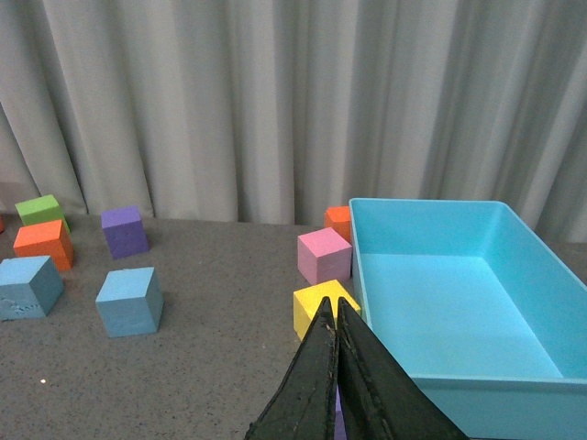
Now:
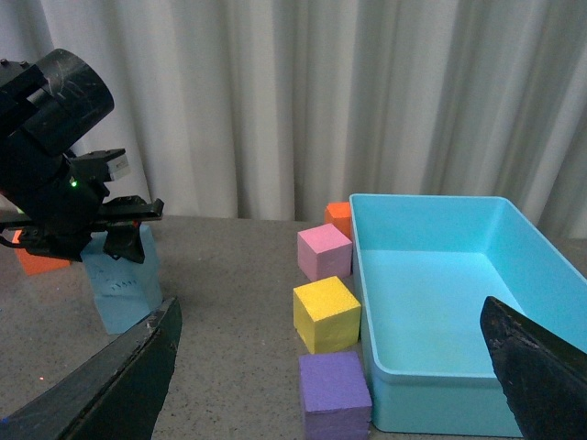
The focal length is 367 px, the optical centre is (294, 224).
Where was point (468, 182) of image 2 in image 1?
[467, 185]
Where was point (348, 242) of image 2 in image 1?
[348, 246]
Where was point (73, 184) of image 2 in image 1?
moved
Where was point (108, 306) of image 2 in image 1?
[110, 309]
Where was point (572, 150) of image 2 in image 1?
[570, 155]
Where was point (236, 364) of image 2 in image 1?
[236, 367]
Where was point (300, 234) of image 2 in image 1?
[300, 238]
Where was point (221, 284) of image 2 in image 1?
[221, 287]
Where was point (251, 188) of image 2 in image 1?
[251, 191]
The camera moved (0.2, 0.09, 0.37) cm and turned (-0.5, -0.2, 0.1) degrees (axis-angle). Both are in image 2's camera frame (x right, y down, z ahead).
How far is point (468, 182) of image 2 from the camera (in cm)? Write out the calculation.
Match in image 1: (467, 185)
Lens distortion: small
Corrected for the turn = (467, 185) rotated by (0.5, 0.2, -0.1) degrees = (469, 181)
Shift in x = 469 - 468 = 1 px, too small to triangulate
Depth ≈ 67.1 cm
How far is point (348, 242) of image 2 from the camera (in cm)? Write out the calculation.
Match in image 1: (348, 246)
Lens distortion: small
Corrected for the turn = (348, 246) rotated by (0.5, 0.2, -0.1) degrees = (349, 243)
Shift in x = 349 - 348 = 1 px, too small to triangulate
Depth ≈ 52.1 cm
